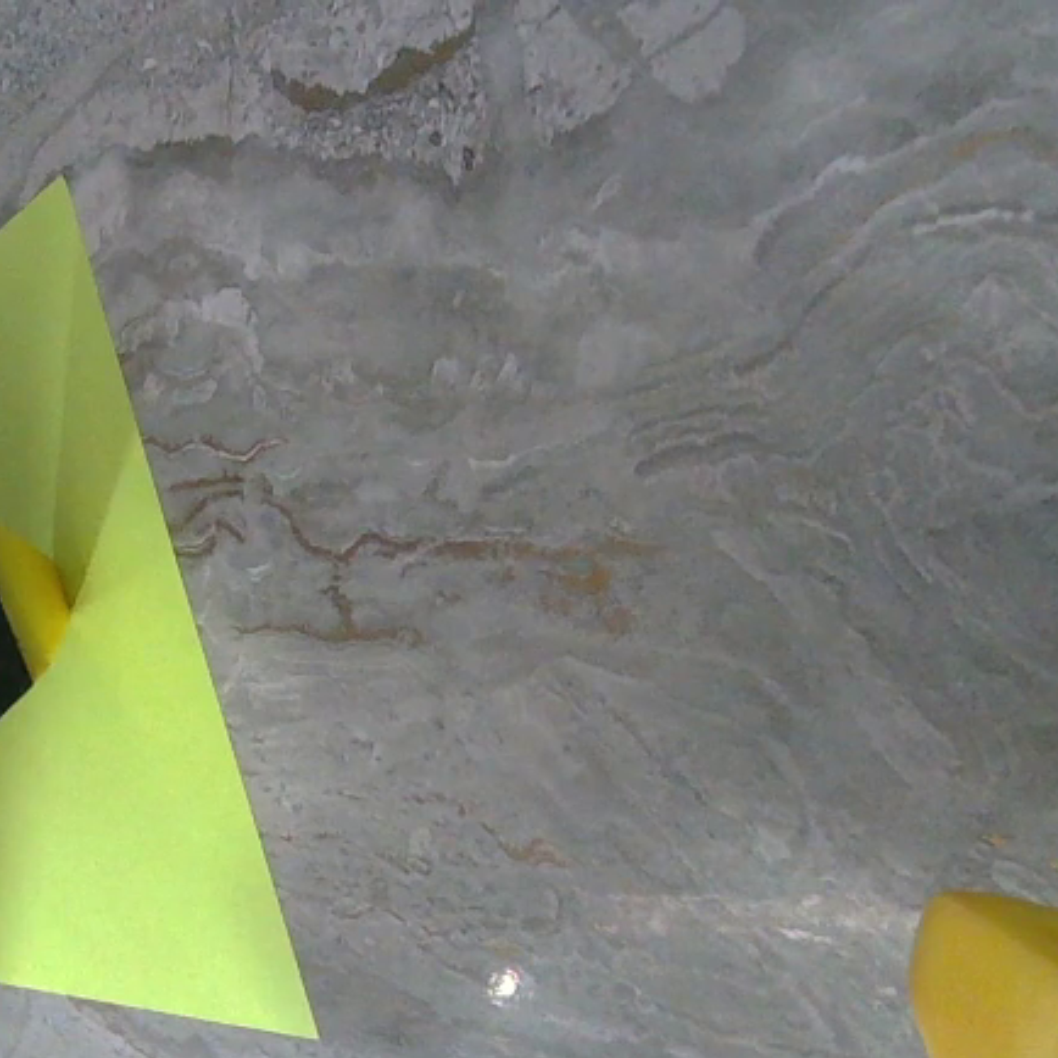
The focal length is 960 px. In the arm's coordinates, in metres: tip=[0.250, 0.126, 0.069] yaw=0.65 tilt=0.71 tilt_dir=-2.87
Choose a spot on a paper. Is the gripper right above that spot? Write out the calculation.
Paper: pixel (91, 834)
Spot straight below the gripper: (692, 765)
Error right in the image ≈ -0.160 m
Error up in the image ≈ -0.055 m
Image right, in the arm's axes = (cos(yaw), sin(yaw)) = (cos(0.65), sin(0.65)) = (0.796, 0.605)
Image up, in the arm's axes = (-sin(yaw), cos(yaw)) = (-0.605, 0.796)
Move = error right × image right + error up × image up = -0.160 × (0.796, 0.605) + (-0.055) × (-0.605, 0.796) = (-0.094, -0.141) m
New position = tip + move = (0.250, 0.126) + (-0.094, -0.141) = (0.156, -0.015) m
Length of the move = √((-0.094)² + (-0.141)²) = 0.169 m
Lined up (within 0.02 m)? 0.169 ≥ 0.02, so no
